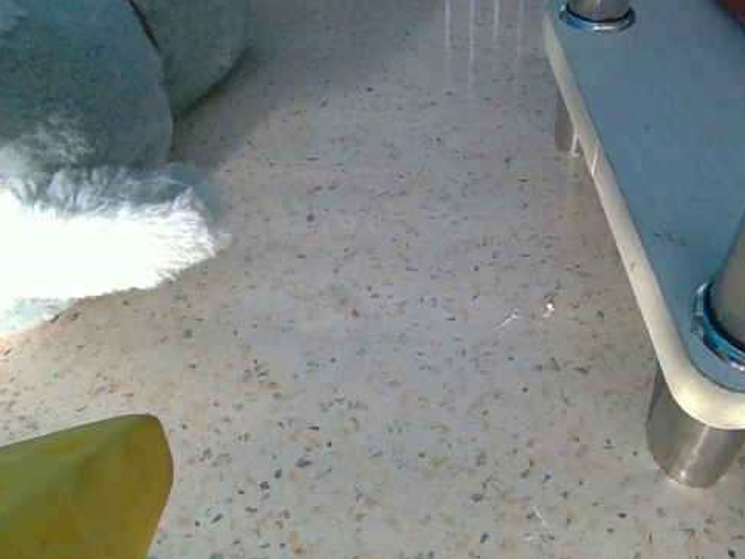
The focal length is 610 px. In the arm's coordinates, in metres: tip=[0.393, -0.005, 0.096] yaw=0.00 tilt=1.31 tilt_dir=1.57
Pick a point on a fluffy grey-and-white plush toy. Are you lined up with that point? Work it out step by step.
Fluffy grey-and-white plush toy: pixel (106, 10)
Where the gripper would land, going straight down: below the picture
Offset right in the picture ≈ -0.135 m
Offset up in the picture ≈ 0.174 m
Picture right, in the arm's axes = (cos(yaw), sin(yaw)) = (cos(0.00), sin(0.00)) = (1.000, 0.000)
Picture up, in the arm's axes = (-sin(yaw), cos(yaw)) = (0.000, 1.000)
Move = offset right · picture right + offset up · picture up = -0.135 · (1.000, 0.000) + 0.174 · (0.000, 1.000) = (-0.135, 0.174) m
New position = tip + move = (0.393, -0.005) + (-0.135, 0.174) = (0.258, 0.169) m
Length of the move = √((-0.135)² + 0.174²) = 0.220 m
Lined up (within 0.02 m)? 0.220 ≥ 0.02, so no
